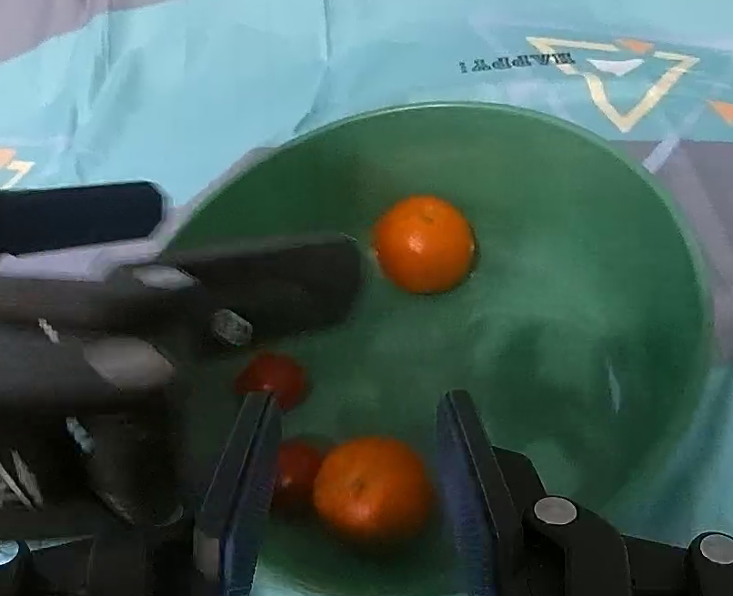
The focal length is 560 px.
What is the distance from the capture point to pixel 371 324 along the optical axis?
0.263 metres

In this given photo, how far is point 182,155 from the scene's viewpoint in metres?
0.394

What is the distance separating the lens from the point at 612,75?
1.126ft

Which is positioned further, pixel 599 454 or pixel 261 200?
pixel 261 200

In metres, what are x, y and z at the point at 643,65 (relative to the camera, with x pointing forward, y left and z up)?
(0.351, -0.205, 0.169)

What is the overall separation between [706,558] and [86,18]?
58.8 cm

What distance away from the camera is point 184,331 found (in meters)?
0.072

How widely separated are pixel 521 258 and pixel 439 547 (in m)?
0.134

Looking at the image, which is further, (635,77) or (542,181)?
(635,77)

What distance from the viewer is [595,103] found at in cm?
33.2

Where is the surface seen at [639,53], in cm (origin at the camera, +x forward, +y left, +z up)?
(36.4, -21.2, 18.5)

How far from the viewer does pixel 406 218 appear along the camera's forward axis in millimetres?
252

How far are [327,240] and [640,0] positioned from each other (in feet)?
1.446

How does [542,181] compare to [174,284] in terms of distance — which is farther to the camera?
[542,181]

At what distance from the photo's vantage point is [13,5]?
45.8 cm

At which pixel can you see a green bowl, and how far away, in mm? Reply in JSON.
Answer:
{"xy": [638, 294], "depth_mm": 197}

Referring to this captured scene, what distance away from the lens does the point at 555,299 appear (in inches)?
9.47

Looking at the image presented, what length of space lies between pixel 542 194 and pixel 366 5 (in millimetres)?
295
